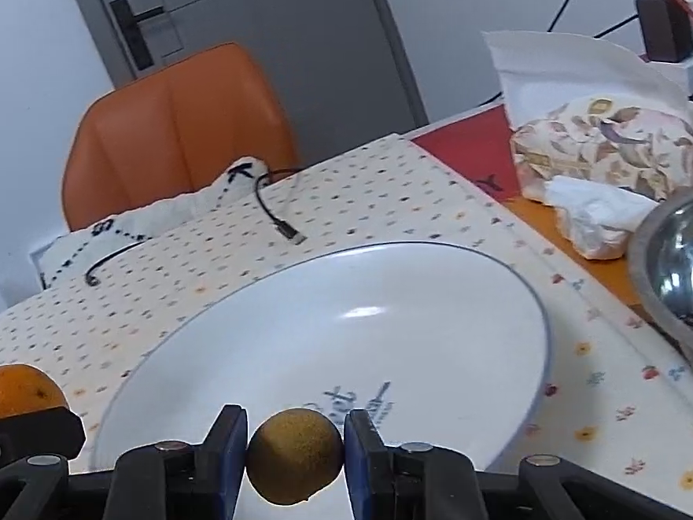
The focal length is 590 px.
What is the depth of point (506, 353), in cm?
22.8
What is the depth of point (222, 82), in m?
0.965
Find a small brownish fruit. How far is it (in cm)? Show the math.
Location: (295, 455)
Edge pixels: (252, 485), (334, 426)
Span in pixels = sqrt((334 - 252)**2 + (485 - 426)**2) = 101 px
Physical span ~ 2.2 cm
Depth = focal length * physical span / span in pixels = 590 * 2.2 / 101 = 12.9 cm
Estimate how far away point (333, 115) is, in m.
1.821
